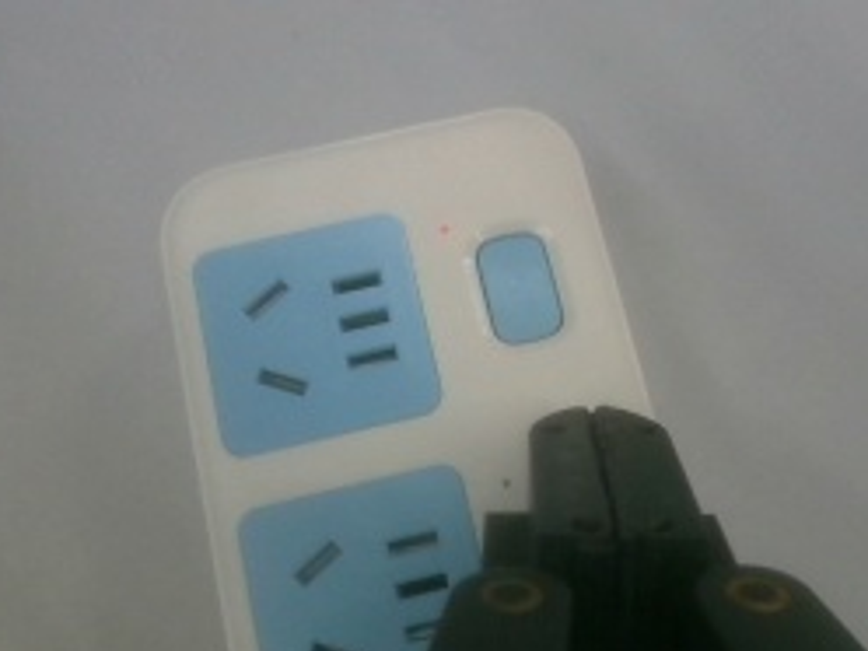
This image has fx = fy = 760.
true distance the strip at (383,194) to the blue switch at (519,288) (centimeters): 2.7
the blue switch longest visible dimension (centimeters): 1.7
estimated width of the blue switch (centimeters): 1.2
